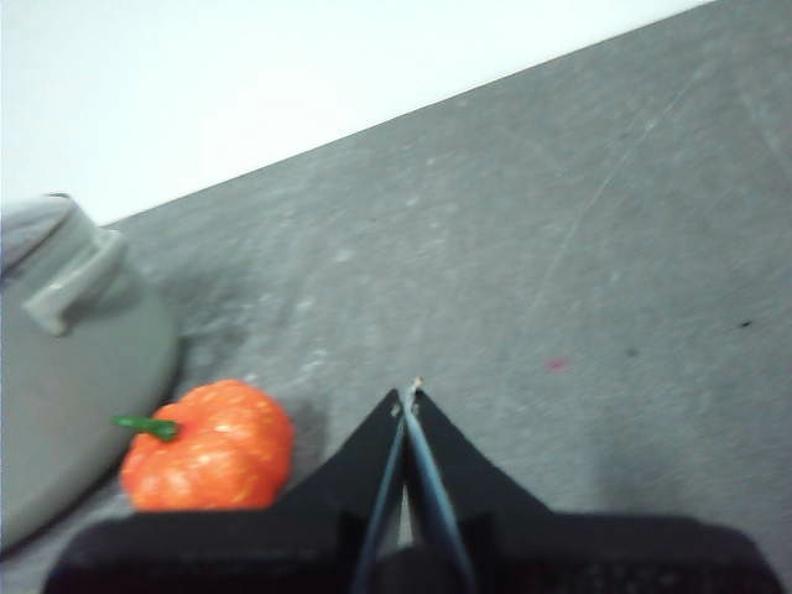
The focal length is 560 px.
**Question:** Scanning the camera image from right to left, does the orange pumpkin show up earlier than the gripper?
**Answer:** no

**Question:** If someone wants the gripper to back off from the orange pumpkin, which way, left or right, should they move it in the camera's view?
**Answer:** right

